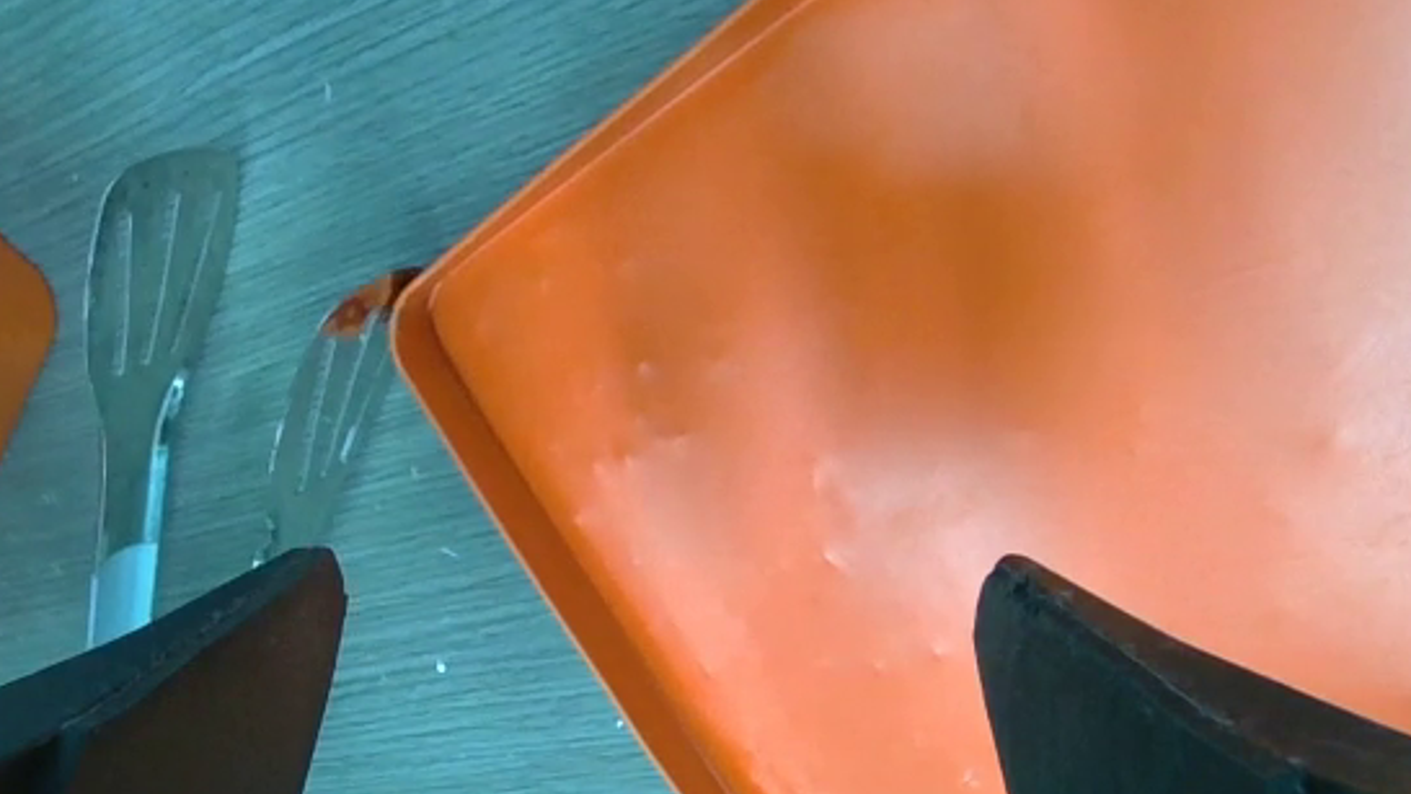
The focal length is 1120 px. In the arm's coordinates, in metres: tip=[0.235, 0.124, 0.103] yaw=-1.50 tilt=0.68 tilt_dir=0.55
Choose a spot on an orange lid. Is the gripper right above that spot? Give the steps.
Orange lid: pixel (1174, 246)
Spot straight below the gripper: (812, 413)
Gap right in the image ≈ 0.066 m
Gap up in the image ≈ 0.037 m
Image right, in the arm's axes = (cos(yaw), sin(yaw)) = (cos(-1.50), sin(-1.50)) = (0.071, -0.997)
Image up, in the arm's axes = (-sin(yaw), cos(yaw)) = (0.997, 0.071)
Move = gap right × image right + gap up × image up = 0.066 × (0.071, -0.997) + 0.037 × (0.997, 0.071) = (0.042, -0.063) m
New position = tip + move = (0.235, 0.124) + (0.042, -0.063) = (0.277, 0.061) m
Length of the move = √(0.042² + (-0.063)²) = 0.076 m
Lined up (within 0.02 m)? 0.076 ≥ 0.02, so no
